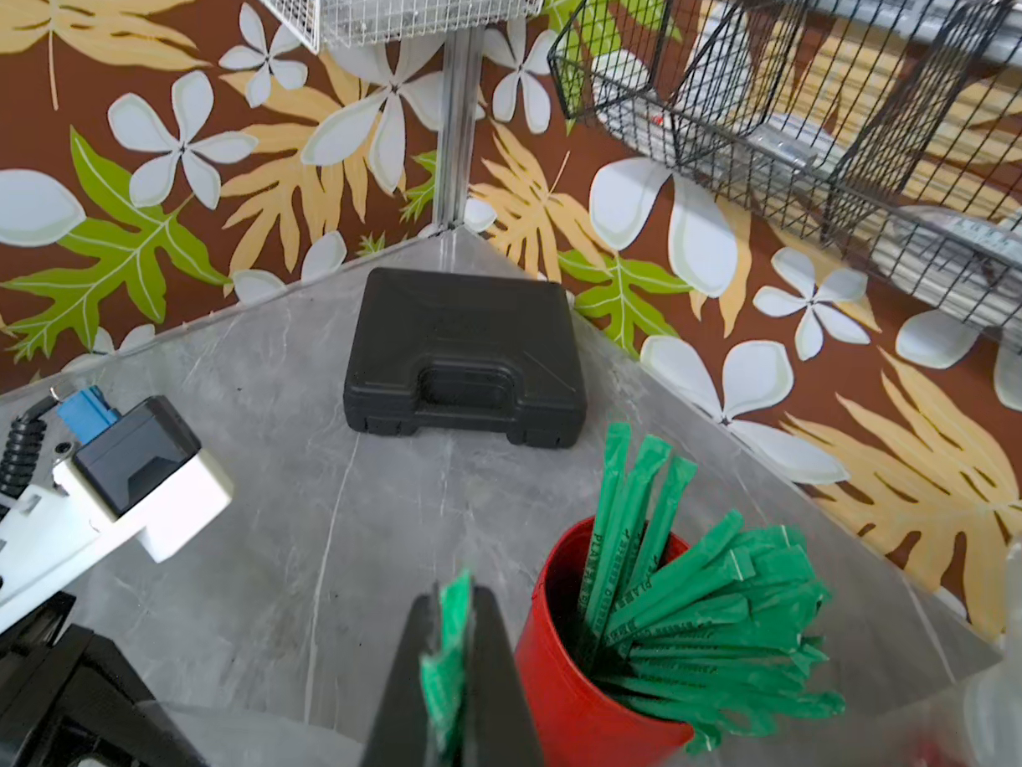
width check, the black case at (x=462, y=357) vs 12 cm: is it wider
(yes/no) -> Yes.
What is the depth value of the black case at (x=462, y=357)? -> 55.7 cm.
